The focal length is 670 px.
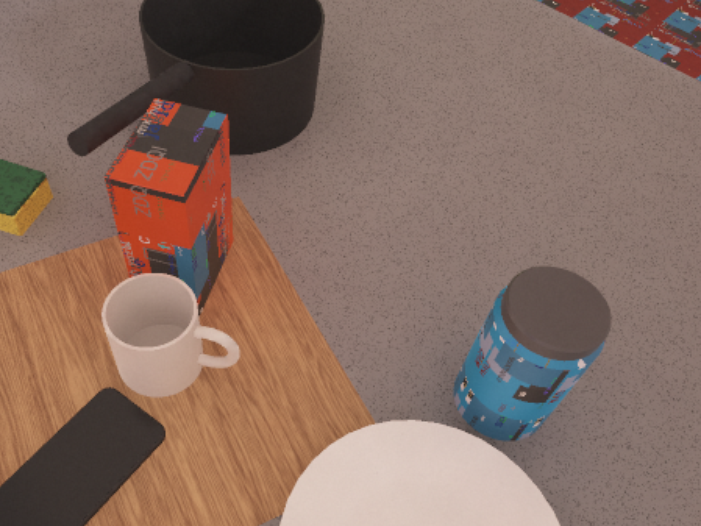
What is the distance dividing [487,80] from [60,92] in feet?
1.763

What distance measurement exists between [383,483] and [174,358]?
0.198m

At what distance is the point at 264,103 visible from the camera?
719 mm

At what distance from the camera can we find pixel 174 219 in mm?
520

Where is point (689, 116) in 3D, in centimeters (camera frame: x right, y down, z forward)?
(42.3, -18.2, 89.6)

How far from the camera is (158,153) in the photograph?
1.711ft

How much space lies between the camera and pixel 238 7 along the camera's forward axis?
834mm

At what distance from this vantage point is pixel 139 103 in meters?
0.611

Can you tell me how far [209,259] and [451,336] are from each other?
0.239 m

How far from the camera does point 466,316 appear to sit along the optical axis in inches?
26.04

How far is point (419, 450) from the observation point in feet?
1.817

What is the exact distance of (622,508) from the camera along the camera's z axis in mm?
558

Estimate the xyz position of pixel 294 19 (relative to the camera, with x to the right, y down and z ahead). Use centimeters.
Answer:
(-6.8, -29.1, 82.1)

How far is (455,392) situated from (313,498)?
160mm

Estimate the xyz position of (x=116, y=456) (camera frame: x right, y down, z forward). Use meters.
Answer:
(-0.189, 0.156, 0.522)

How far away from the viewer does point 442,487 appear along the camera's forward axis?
0.545 m
